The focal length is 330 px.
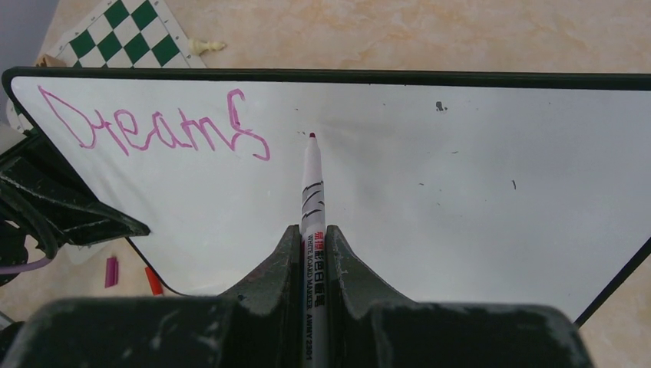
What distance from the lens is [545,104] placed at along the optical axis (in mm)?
143

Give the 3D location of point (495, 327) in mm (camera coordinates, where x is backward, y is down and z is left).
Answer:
(-33, 14, -17)

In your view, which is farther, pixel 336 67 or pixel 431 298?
pixel 336 67

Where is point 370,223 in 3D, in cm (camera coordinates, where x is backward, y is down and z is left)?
(-22.9, 2.6, -3.1)

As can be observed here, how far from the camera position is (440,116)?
0.160m

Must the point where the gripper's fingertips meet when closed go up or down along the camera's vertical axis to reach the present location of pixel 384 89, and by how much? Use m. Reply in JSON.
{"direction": "up", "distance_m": 0.067}

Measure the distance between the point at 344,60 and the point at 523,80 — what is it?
29.9cm

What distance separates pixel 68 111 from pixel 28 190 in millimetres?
104

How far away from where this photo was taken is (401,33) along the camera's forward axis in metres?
0.395

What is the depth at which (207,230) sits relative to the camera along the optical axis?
0.292 meters

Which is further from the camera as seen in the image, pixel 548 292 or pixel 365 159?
pixel 548 292

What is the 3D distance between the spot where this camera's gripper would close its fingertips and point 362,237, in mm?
99

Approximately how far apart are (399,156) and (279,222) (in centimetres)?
11.4

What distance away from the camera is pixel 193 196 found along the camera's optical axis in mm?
261

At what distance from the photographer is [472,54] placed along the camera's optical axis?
37.3 cm

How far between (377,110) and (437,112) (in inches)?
1.15

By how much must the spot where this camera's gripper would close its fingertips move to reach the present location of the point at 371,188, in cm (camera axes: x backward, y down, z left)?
(-5.6, -1.9, -3.2)

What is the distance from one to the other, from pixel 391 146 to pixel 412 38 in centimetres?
27.1

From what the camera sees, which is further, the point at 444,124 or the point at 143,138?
the point at 143,138

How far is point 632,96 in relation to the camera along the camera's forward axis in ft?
0.437

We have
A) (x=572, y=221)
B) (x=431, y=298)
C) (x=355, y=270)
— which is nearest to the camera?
(x=355, y=270)

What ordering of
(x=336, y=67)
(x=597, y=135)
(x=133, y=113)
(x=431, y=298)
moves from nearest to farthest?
(x=597, y=135)
(x=133, y=113)
(x=431, y=298)
(x=336, y=67)

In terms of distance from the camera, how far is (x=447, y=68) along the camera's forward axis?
37.9 centimetres

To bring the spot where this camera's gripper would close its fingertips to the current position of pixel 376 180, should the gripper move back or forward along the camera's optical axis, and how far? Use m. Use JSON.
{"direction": "forward", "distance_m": 0.051}

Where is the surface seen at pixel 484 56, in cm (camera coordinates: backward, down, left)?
(-36.9, -14.6, -17.8)

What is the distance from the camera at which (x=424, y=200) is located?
0.201m

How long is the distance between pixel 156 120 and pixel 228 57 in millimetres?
276
